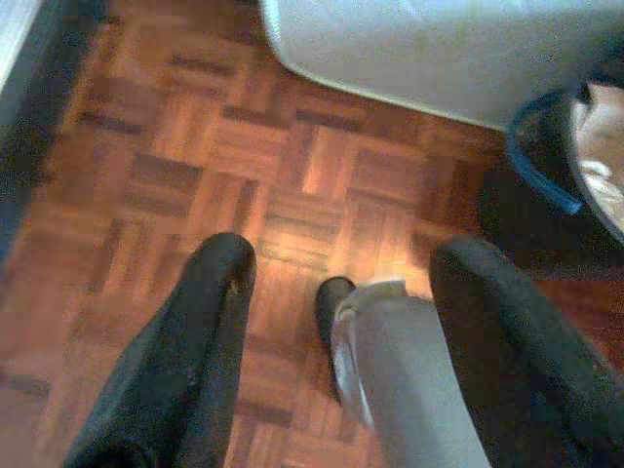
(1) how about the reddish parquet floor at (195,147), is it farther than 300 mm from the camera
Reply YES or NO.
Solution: YES
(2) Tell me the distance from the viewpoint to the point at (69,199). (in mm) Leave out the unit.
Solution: 654
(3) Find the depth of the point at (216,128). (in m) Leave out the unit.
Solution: 0.674
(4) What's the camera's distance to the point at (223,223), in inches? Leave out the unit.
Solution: 25.5
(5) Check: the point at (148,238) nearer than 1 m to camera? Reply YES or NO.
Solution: YES
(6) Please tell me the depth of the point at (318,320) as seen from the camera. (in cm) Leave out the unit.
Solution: 61.8
